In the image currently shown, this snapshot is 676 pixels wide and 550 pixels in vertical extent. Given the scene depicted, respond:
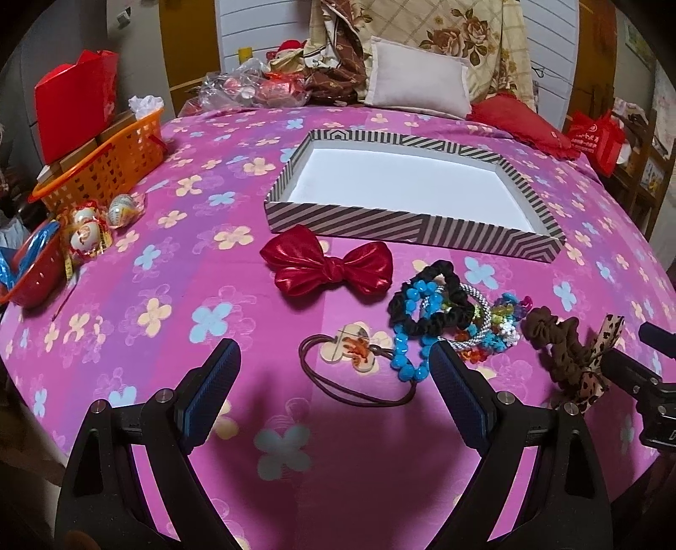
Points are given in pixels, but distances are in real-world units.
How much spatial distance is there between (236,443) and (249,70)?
109.1cm

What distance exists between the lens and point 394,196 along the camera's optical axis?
0.297 meters

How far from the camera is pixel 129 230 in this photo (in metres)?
0.276

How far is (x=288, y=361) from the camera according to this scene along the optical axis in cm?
16.9

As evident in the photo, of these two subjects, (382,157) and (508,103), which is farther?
(508,103)

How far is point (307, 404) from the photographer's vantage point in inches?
5.89

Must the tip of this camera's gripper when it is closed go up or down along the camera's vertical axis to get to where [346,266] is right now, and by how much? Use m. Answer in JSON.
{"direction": "up", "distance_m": 0.043}

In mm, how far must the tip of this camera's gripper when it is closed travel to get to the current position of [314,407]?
51

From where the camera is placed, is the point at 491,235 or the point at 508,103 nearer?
the point at 491,235

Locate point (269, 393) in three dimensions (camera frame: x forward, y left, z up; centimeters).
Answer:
(15.4, 4.2, -7.5)

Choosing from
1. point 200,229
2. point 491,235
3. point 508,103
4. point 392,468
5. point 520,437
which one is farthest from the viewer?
point 508,103

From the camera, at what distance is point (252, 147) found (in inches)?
16.86

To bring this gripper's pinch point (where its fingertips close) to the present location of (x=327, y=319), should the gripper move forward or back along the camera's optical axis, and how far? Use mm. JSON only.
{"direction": "forward", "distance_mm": 61}

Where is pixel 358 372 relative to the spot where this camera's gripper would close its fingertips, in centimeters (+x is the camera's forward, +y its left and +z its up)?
(3.4, -1.6, -2.8)

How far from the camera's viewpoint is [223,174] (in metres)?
0.335

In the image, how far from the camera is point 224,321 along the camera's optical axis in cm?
18.9

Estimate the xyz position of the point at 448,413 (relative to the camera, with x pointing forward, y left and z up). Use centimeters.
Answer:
(14.1, -7.4, -8.9)

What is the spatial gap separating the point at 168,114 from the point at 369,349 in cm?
157.3

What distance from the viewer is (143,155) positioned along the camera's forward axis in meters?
0.370

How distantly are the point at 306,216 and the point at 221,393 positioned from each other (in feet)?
0.586

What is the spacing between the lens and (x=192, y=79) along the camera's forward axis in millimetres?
875

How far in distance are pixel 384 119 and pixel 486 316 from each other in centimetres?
54.3

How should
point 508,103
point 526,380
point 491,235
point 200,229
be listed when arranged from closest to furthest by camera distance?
point 526,380 → point 491,235 → point 200,229 → point 508,103

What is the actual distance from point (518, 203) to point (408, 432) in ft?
1.121

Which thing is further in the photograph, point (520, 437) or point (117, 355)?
point (117, 355)

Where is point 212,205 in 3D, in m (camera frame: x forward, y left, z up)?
(0.298, 0.155, 0.091)

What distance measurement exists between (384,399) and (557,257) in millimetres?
280
